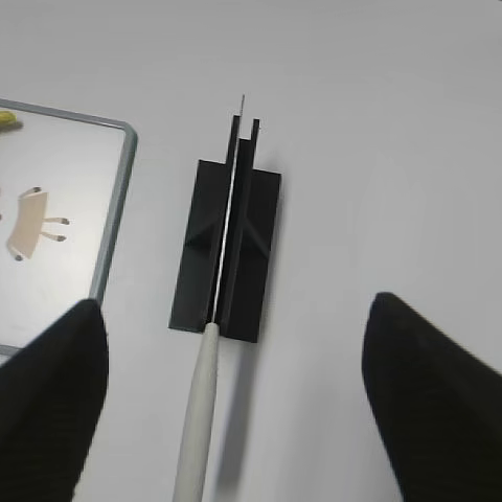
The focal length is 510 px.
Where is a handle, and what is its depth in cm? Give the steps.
Position in the image: (192, 462)
Opposite edges: (186, 411), (212, 415)
Span in pixels = sqrt((212 - 186)**2 + (415 - 411)**2) = 26 px
Physical span ~ 1.7 cm
Distance = focal length * physical span / span in pixels = 510 * 1.7 / 26 = 33.3 cm
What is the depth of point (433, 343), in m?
0.10
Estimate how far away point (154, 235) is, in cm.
46.3
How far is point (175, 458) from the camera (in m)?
0.43
